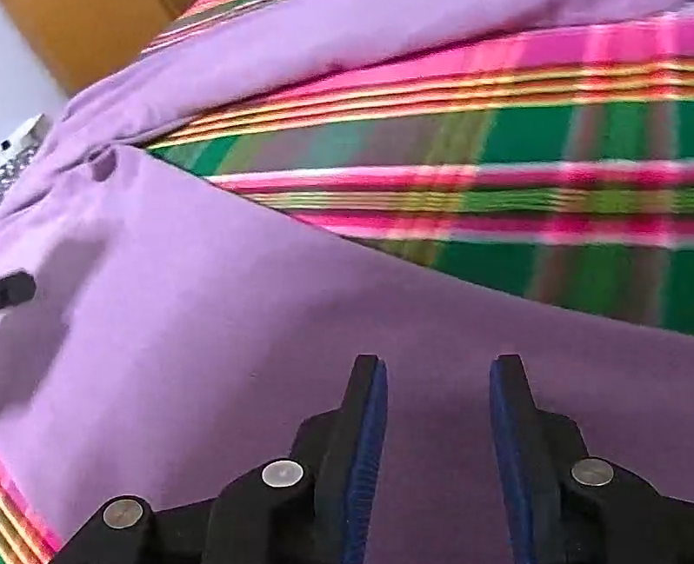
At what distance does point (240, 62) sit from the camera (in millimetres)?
353

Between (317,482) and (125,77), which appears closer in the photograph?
(317,482)

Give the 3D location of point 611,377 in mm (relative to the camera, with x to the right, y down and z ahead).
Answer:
(69, 27, 129)

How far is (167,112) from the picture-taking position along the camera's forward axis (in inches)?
15.19

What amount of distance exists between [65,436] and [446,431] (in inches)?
7.50

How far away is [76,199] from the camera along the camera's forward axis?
1.289ft

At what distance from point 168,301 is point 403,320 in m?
0.128

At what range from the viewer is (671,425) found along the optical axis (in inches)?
4.45

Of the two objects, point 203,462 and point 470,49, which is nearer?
point 203,462

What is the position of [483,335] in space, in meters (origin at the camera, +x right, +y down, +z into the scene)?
(0.040, 0.016, 0.156)

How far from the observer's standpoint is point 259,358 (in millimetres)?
198

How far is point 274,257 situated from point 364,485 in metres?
0.145

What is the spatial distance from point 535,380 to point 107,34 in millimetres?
1543

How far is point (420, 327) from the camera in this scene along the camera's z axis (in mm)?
169

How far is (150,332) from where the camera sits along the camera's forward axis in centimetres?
24.2

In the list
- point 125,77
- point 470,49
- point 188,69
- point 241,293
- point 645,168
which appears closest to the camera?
point 645,168

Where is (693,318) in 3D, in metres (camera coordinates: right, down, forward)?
(0.097, 0.012, 0.129)

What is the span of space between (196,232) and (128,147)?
151 mm

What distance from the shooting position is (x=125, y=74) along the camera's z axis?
531 millimetres

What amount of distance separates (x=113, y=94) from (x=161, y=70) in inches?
3.06

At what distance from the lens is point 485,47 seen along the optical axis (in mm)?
260

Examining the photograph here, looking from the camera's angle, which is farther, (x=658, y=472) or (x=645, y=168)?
(x=645, y=168)

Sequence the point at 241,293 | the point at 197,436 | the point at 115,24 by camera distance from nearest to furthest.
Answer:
1. the point at 197,436
2. the point at 241,293
3. the point at 115,24
